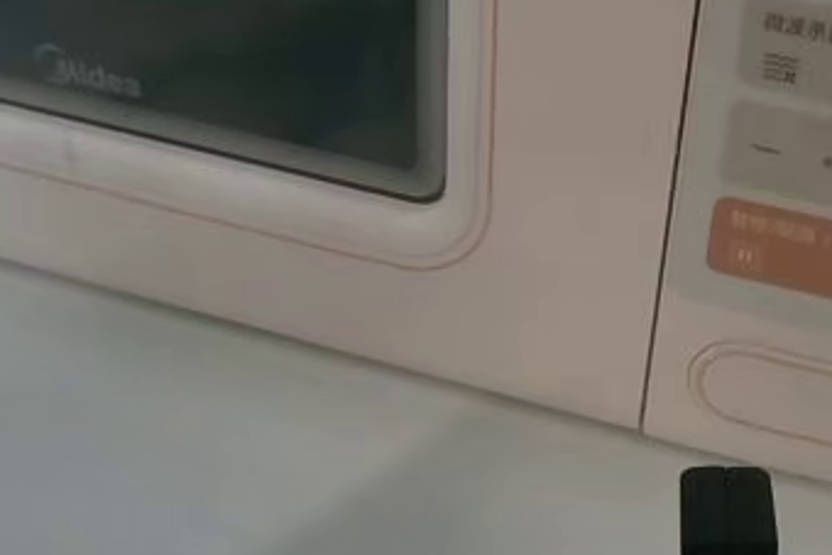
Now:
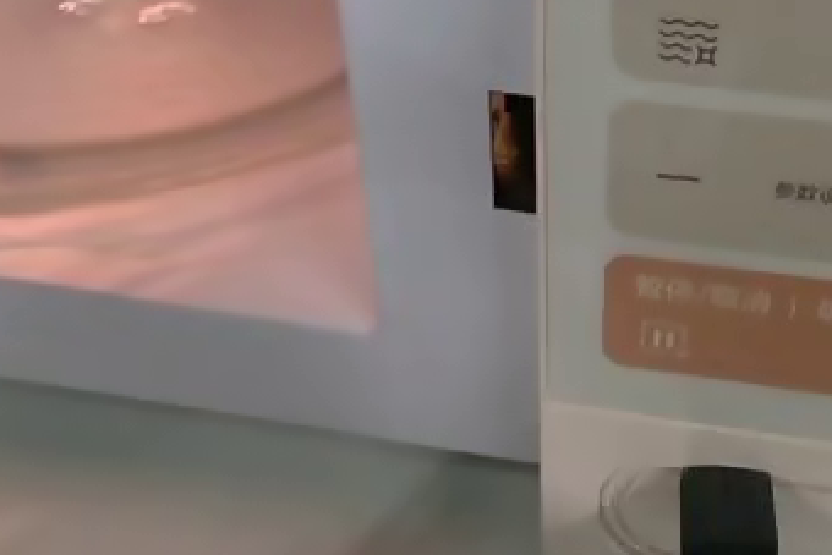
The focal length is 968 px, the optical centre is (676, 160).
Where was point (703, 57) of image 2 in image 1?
[787, 78]
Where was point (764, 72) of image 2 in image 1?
[822, 89]
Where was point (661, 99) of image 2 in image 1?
[761, 100]
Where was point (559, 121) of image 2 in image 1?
[697, 108]
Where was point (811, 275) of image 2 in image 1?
out of view
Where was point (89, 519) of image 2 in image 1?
[329, 368]
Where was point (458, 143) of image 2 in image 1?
[633, 119]
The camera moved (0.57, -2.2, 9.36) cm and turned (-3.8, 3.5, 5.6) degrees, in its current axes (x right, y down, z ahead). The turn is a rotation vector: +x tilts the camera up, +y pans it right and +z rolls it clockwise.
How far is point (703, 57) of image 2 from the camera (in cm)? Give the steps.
In image 1: (787, 78)
Lens distortion: small
With the camera's turn undone = (787, 78) rotated by (3.8, -3.5, -5.6) degrees = (716, 6)
Disparity in y = 6 - 57 = -51 px
Pixels from centre = 6 - 160 = -154 px
Depth = (focal length * move down - pixels from centre * move ahead) / disparity = (968 * (-2.2) - (-154) * 9.36) / (-51) = (-2129.6 - (-1441.44)) / (-51) = -688.16 / (-51) = 13.5 cm
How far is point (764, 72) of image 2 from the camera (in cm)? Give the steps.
In image 1: (822, 89)
Lens distortion: small
With the camera's turn undone = (822, 89) rotated by (3.8, -3.5, -5.6) degrees = (752, 14)
Disparity in y = 14 - 72 = -58 px
Pixels from centre = 14 - 160 = -146 px
Depth = (focal length * move down - pixels from centre * move ahead) / disparity = (968 * (-2.2) - (-146) * 9.36) / (-58) = (-2129.6 - (-1366.56)) / (-58) = -763.04 / (-58) = 13.2 cm
